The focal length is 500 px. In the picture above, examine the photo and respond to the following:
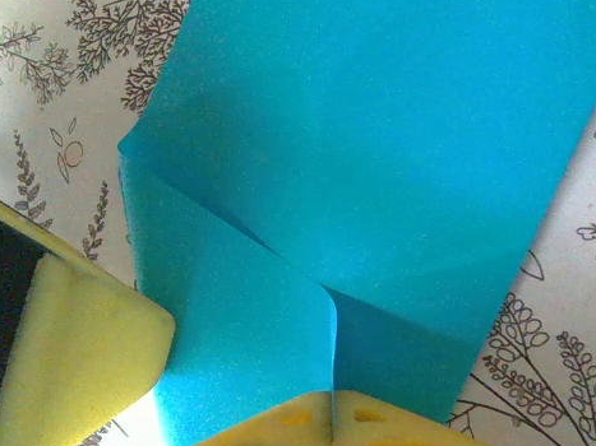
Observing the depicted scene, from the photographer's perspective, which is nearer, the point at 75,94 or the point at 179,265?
the point at 179,265

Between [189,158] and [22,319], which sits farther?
[189,158]

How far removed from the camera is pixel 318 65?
10.8cm

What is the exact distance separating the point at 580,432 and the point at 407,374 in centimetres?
2.9

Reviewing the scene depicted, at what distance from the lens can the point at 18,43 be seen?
0.160m

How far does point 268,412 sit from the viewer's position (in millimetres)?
81

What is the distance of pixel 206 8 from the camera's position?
125 millimetres

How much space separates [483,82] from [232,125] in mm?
56

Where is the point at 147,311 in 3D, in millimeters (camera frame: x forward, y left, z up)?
(94, 28, -16)

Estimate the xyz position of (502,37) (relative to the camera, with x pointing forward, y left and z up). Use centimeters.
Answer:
(9.0, -3.8, 3.4)

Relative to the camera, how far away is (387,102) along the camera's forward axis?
0.324ft

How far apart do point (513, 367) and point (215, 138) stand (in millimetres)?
80

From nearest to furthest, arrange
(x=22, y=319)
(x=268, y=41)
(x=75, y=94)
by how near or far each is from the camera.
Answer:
(x=22, y=319) → (x=268, y=41) → (x=75, y=94)

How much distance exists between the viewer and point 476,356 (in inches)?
3.34

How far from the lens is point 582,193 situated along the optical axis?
0.081 meters

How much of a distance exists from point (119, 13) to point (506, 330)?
5.03 inches

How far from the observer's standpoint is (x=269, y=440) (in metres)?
0.072

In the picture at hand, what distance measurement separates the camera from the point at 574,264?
0.263ft

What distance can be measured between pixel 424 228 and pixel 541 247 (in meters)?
0.021

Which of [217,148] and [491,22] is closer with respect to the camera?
[491,22]

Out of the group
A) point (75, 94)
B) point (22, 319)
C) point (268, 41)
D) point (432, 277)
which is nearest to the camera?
point (22, 319)

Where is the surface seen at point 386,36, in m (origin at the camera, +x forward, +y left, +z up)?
(0.101, -0.018, 0.038)
